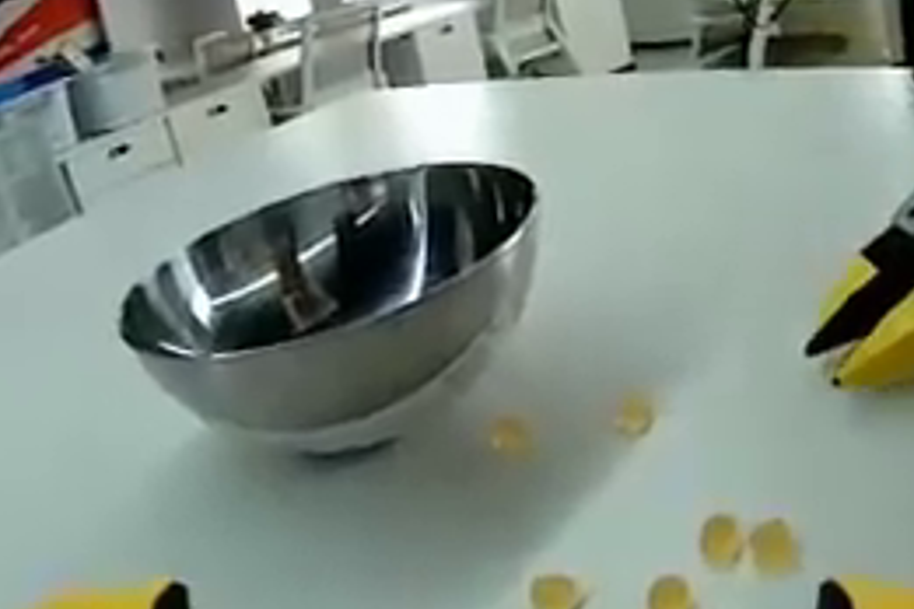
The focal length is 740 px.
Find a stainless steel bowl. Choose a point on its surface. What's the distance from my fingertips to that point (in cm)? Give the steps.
Where the fingertips would meet: at (492, 523), depth ≈ 12.4 cm
Stainless steel bowl: at (348, 337), depth ≈ 24.5 cm
Ahead = object depth − fingertip depth = 24.5 − 12.4 = 12.1 cm
Right of the fingertips ≈ -5.1 cm
Down from the fingertips ≈ -1.7 cm
Total distance = √(ahead² + right² + down²) = √(12.1² + (-5.1)² + (-1.7)²) = 13.2 cm
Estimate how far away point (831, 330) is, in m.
0.296
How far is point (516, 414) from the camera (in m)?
0.326
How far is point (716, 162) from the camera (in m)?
0.574
